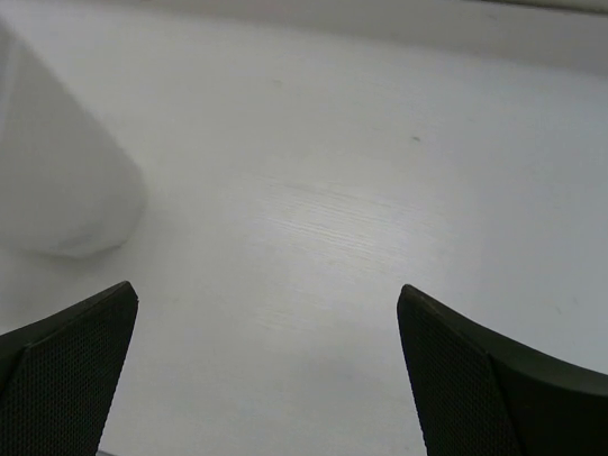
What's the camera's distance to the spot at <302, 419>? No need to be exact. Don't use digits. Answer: fifty-one centimetres
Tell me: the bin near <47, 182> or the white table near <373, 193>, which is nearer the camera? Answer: the bin
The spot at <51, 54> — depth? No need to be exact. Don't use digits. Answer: sixty-nine centimetres
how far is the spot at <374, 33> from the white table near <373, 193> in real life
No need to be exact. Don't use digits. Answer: twenty-four centimetres
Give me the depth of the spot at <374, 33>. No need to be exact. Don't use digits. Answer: sixty-three centimetres
